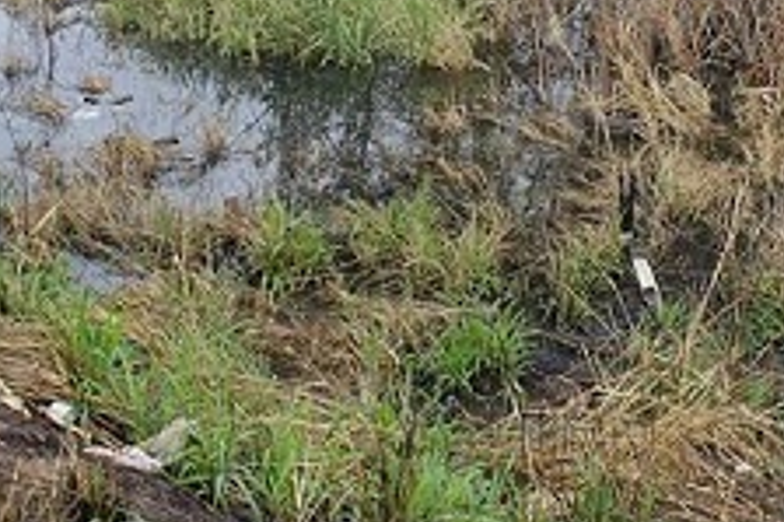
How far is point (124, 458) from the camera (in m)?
4.516
